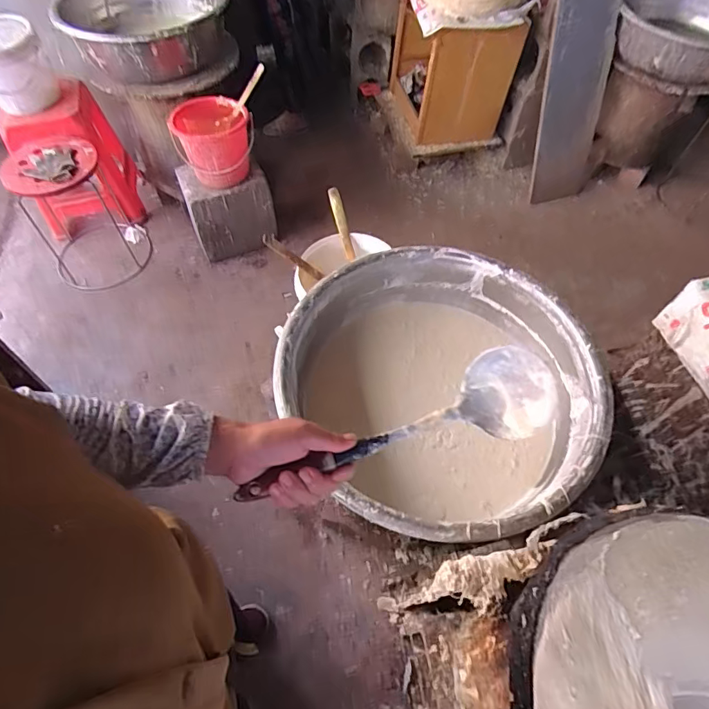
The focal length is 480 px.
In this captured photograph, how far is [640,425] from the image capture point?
1291mm

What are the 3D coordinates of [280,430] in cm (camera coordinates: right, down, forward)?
(-6.9, 7.2, 44.9)

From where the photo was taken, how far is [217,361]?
161.2 cm

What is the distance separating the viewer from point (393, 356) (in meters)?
1.022

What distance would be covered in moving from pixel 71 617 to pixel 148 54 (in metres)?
1.642

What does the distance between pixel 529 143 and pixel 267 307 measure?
1496 mm

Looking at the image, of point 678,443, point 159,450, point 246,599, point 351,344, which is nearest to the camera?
point 159,450

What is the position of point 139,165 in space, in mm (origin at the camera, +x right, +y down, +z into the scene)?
(-887, -784, 1976)

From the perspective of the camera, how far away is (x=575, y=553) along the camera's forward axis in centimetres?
53.1

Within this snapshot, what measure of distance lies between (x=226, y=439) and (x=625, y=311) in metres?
1.837

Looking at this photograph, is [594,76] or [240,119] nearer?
[240,119]

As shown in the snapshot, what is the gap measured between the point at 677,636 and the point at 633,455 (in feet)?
3.144

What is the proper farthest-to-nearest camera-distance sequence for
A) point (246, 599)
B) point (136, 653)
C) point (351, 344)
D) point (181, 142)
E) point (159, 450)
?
point (181, 142)
point (246, 599)
point (351, 344)
point (159, 450)
point (136, 653)

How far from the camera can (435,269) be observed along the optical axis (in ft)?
3.383

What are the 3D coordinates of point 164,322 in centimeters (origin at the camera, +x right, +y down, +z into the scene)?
(-68.5, -11.5, 172.1)

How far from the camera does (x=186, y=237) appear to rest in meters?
1.892

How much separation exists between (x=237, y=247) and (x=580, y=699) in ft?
5.557

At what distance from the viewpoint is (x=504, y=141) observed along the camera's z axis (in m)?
2.220

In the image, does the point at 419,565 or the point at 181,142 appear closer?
the point at 419,565

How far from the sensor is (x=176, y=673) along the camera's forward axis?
27.9cm

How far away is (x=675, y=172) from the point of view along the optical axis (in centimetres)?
219.7

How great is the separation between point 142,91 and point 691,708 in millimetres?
1827

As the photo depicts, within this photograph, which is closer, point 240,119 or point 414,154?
point 240,119
